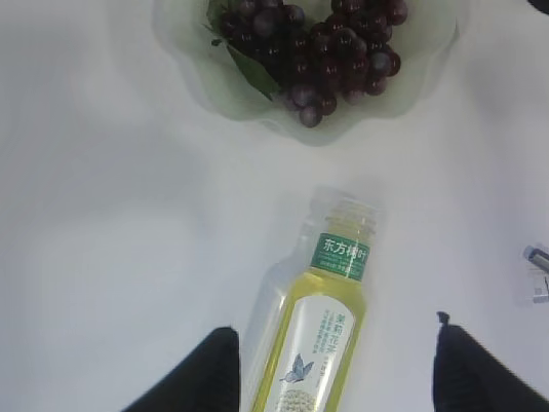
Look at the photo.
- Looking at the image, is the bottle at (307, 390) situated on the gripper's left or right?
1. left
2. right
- 1. left
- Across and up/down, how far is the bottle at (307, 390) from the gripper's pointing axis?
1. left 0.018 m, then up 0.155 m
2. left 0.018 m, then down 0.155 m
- 2. left 0.018 m, then down 0.155 m
